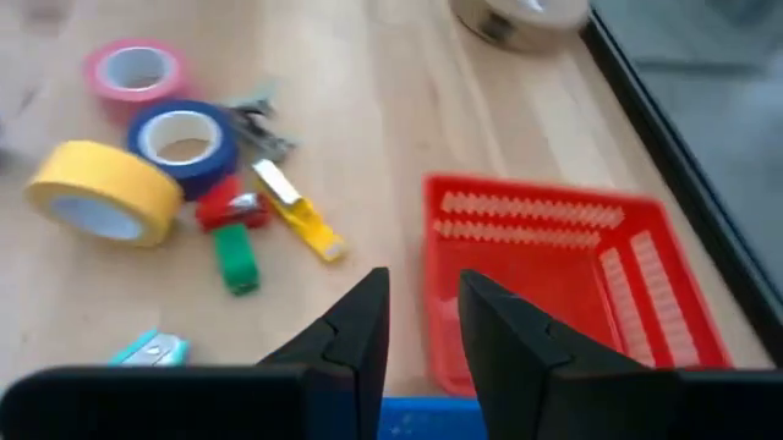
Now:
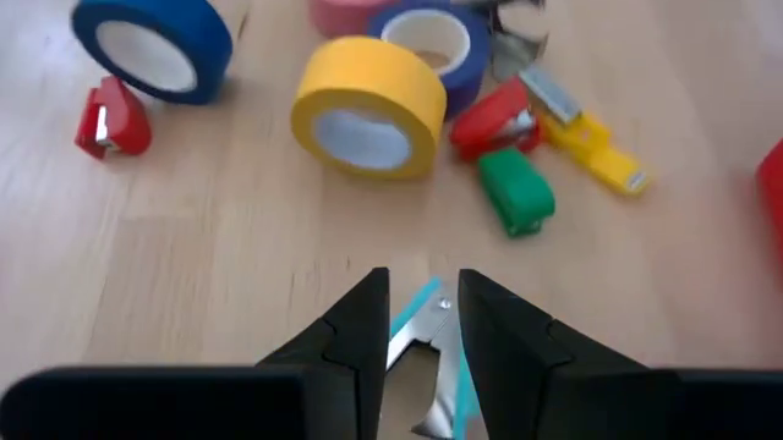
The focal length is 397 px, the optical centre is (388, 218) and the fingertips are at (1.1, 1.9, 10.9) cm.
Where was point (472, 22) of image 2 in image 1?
[230, 123]
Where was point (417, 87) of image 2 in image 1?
[137, 183]
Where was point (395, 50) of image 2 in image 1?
[118, 154]
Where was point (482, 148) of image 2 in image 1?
[219, 223]
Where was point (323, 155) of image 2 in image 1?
[71, 228]
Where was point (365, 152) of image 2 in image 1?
[104, 227]
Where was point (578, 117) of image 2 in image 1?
[298, 203]
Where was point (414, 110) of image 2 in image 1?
[131, 200]
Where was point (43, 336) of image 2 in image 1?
out of view
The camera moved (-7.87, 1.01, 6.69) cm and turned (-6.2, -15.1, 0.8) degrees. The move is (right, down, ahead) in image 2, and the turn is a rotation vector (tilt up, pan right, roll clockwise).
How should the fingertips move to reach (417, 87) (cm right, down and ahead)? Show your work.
Match in image 1: (137, 183)
Lens distortion: small
Corrected for the turn = (137, 183) rotated by (6.2, 15.1, -0.8) degrees = (262, 148)
Disparity in x = 262 - 417 = -155 px
Pixels from centre = 262 - 388 = -126 px
Depth = (focal length * move right - pixels from centre * move ahead) / disparity = (397 * (-7.87) - (-126) * 6.69) / (-155) = (-3124.39 - (-842.94)) / (-155) = -2281.45 / (-155) = 14.7 cm
Right of the camera = (x - centre x) * depth / focal length = (417 - 388) * 14.7 / 397 = 1.1 cm
Down from the camera = (y - centre y) * depth / focal length = (87 - 218) * 14.7 / 397 = -4.9 cm
From the fingertips = (right, down, depth) - fingertips = (1.1, -4.9, 14.7) - (1.1, 1.9, 10.9) = (0.0, -6.8, 3.8) cm
If I closed now, would that point be between the fingertips? no
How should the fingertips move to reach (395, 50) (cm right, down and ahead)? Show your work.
Match in image 1: (118, 154)
Lens distortion: small
Corrected for the turn = (118, 154) rotated by (6.2, 15.1, -0.8) degrees = (246, 123)
Disparity in x = 246 - 395 = -149 px
Pixels from centre = 246 - 388 = -142 px
Depth = (focal length * move right - pixels from centre * move ahead) / disparity = (397 * (-7.87) - (-142) * 6.69) / (-149) = (-3124.39 - (-949.98)) / (-149) = -2174.41 / (-149) = 14.6 cm
Right of the camera = (x - centre x) * depth / focal length = (395 - 388) * 14.6 / 397 = 0.3 cm
Down from the camera = (y - centre y) * depth / focal length = (50 - 218) * 14.6 / 397 = -6.2 cm
From the fingertips = (right, down, depth) - fingertips = (0.3, -6.2, 14.6) - (1.1, 1.9, 10.9) = (-0.8, -8.1, 3.7) cm
If I closed now, would that point be between the fingertips? no
